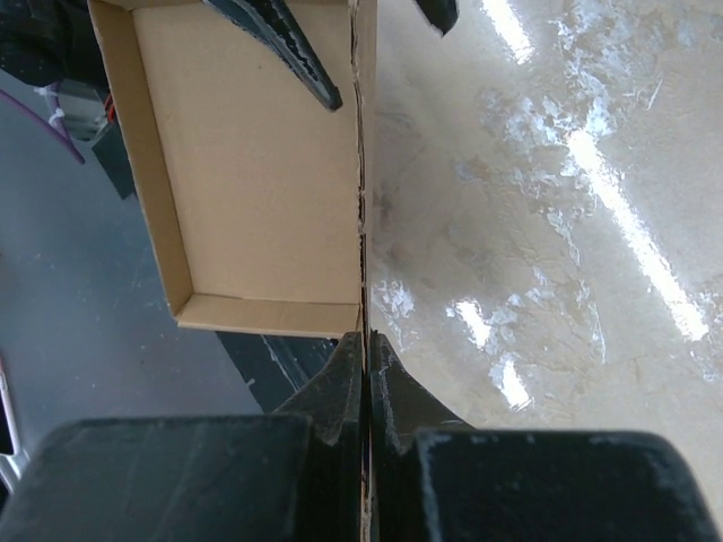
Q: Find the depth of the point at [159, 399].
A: approx. 50.5 centimeters
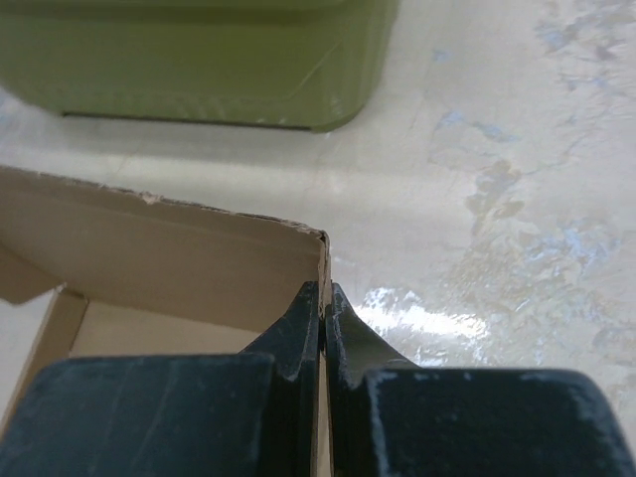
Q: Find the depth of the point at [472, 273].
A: approx. 31.1 centimeters
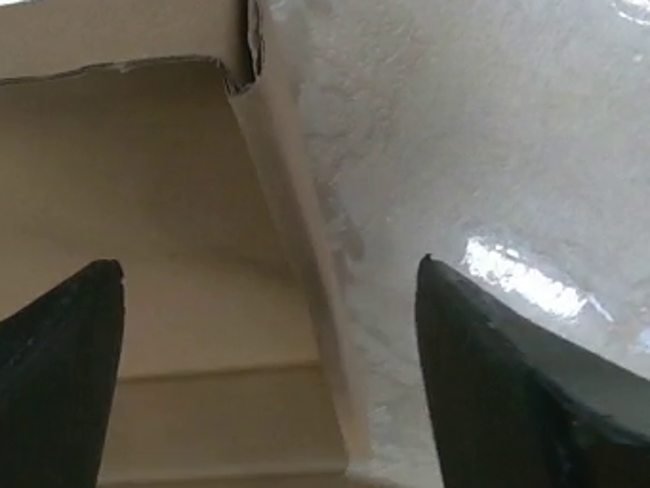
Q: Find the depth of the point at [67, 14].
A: approx. 11.4 centimeters
